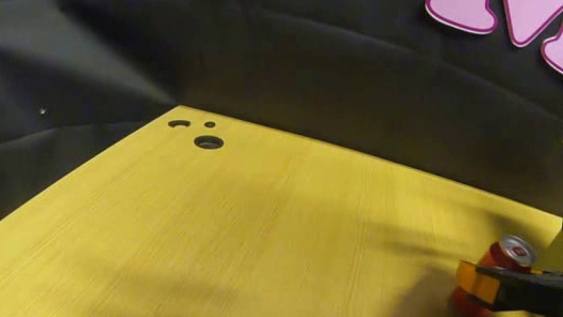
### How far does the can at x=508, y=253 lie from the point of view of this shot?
Close to 307 mm.

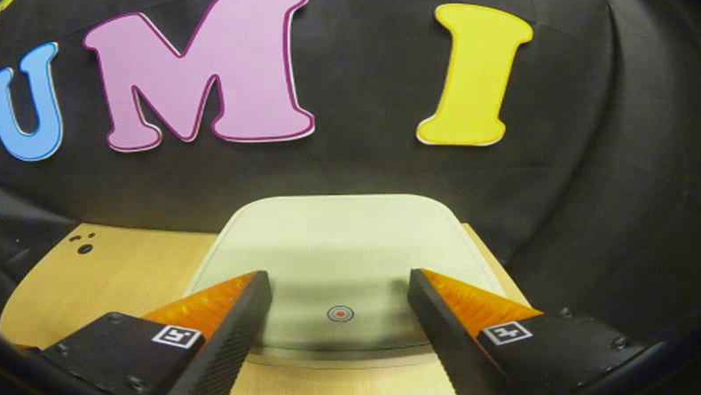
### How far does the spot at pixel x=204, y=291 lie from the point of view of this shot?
Close to 114 mm.

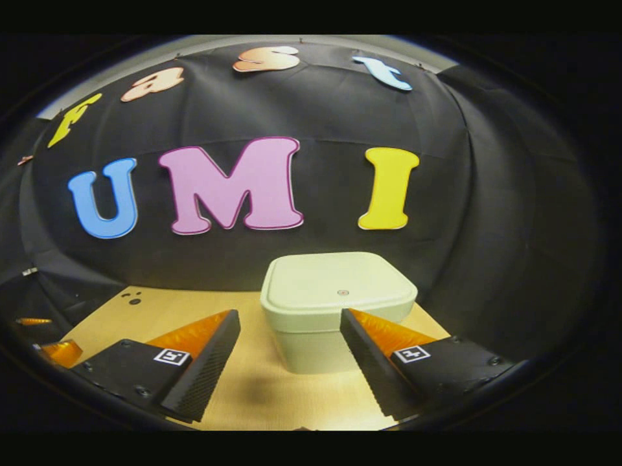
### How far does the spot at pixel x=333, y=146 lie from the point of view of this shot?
Close to 447 mm.

